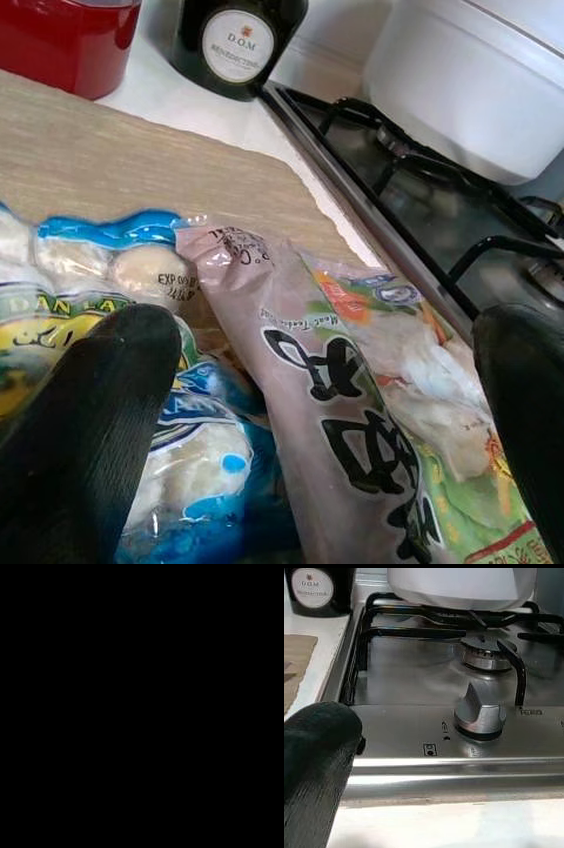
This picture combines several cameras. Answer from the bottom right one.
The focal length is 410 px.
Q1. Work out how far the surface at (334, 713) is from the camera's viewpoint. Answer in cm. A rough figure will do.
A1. 9 cm

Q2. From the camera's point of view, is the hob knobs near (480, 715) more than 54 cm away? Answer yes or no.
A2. no

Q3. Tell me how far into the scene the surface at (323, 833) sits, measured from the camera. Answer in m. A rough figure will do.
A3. 0.08 m

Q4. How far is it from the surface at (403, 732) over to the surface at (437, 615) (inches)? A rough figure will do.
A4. 10 in

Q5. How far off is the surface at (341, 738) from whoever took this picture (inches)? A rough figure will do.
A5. 4 in

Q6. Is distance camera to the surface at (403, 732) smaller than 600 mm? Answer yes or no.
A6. yes

